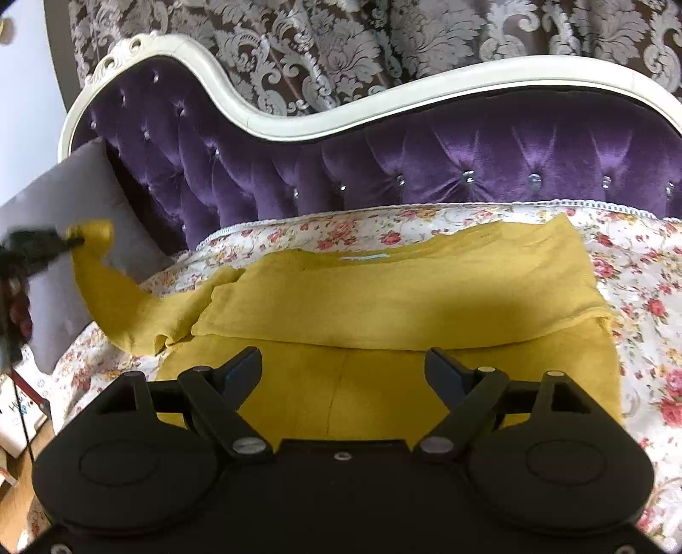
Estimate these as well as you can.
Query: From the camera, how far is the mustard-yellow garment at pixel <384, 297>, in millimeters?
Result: Approx. 268 millimeters
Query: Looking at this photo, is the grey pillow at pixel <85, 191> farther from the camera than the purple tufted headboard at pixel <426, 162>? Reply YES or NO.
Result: YES
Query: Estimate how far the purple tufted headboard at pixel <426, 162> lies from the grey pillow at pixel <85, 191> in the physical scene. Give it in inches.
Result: Approx. 23.6 inches
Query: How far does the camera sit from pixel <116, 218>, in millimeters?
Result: Approx. 476 millimeters
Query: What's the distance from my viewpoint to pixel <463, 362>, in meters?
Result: Approx. 0.192 meters
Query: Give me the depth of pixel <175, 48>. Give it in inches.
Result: Approx. 18.1 inches
